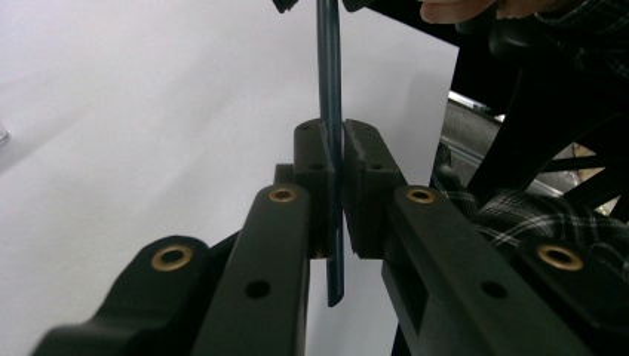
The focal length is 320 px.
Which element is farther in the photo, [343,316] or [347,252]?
[347,252]

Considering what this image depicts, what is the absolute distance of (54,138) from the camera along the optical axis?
0.232 metres

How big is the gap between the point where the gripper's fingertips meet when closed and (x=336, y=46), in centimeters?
3.8

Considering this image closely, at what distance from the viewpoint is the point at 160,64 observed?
30.7cm

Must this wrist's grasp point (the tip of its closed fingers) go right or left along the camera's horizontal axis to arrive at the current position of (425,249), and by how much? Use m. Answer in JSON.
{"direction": "right", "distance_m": 0.017}

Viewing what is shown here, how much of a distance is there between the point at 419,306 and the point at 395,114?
0.993 feet

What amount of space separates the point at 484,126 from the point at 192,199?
1768 millimetres

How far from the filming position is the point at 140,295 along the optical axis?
0.054 metres

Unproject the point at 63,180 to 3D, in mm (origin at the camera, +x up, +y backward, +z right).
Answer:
(-1, -215, -170)

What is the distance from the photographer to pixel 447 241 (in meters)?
0.066

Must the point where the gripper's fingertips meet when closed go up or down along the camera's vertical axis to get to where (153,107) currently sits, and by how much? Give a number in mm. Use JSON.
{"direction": "up", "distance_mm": 56}

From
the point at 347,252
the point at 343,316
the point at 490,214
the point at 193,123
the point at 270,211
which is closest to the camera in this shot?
the point at 270,211

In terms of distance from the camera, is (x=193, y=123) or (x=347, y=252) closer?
(x=347, y=252)

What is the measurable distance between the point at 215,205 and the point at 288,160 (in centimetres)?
7.3

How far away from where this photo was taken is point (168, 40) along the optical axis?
331mm

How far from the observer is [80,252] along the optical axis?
0.191 m

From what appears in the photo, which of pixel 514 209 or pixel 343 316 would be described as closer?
pixel 343 316

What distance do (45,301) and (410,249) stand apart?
0.660 feet

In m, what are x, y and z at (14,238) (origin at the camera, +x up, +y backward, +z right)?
(-0.035, -0.187, -0.176)

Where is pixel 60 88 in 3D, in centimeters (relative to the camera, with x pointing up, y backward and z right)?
(7.4, -26.1, -20.8)

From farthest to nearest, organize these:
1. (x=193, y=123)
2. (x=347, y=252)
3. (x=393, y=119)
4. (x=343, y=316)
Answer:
1. (x=393, y=119)
2. (x=193, y=123)
3. (x=347, y=252)
4. (x=343, y=316)

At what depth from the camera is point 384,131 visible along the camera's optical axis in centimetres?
33.0

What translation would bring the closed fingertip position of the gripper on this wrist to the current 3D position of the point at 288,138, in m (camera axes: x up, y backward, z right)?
(0.031, -0.182, -0.028)

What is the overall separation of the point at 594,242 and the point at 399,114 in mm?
213

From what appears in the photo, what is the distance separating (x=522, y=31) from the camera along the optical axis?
30.1 centimetres

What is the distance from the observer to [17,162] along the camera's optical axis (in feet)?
0.705

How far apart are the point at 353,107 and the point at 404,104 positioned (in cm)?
6.8
